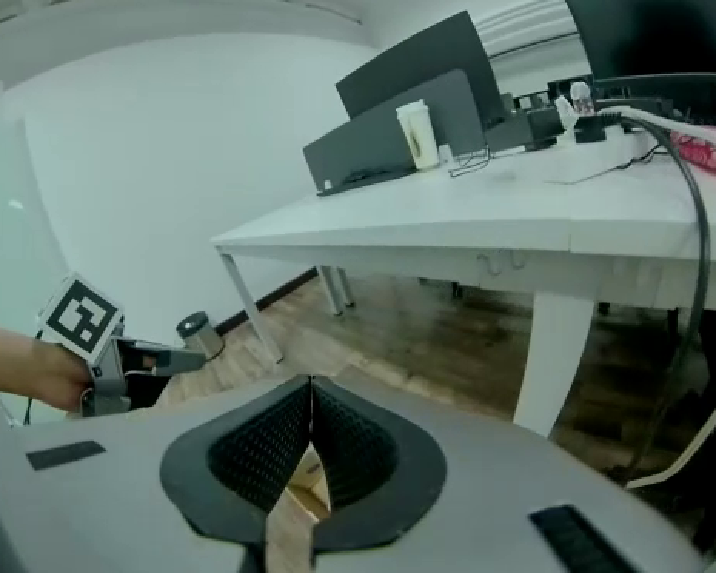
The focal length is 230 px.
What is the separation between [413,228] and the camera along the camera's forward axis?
0.673ft

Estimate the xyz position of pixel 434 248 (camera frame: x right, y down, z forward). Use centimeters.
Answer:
(7.2, -3.4, 21.5)

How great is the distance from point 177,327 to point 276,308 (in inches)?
30.45

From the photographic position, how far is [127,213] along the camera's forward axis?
102.0cm

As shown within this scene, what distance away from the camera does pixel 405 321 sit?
4.169ft

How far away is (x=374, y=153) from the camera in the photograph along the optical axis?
2.573ft

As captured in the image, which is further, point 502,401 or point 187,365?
point 502,401

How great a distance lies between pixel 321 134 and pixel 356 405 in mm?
2470

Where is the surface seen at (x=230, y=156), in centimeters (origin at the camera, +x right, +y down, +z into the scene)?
(-96.3, -100.1, 144.4)

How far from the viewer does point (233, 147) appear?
4.732 feet

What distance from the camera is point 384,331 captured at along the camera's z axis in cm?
124.5

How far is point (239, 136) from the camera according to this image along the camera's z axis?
1456 mm

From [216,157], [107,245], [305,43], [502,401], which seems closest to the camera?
[502,401]

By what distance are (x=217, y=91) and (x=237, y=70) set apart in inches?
12.61

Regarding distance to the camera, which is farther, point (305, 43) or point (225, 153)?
point (305, 43)

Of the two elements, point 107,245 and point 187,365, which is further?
point 107,245

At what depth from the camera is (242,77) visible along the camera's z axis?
1.355 metres

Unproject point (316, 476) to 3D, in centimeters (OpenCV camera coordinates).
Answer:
(-10.3, 57.9, 60.2)

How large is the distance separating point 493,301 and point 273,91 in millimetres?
2352

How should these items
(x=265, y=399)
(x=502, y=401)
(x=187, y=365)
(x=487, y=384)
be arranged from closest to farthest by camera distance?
(x=265, y=399) → (x=187, y=365) → (x=502, y=401) → (x=487, y=384)

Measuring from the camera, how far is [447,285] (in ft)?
4.701

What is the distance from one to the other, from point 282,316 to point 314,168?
1.109 m

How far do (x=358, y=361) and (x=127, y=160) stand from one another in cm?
191.3
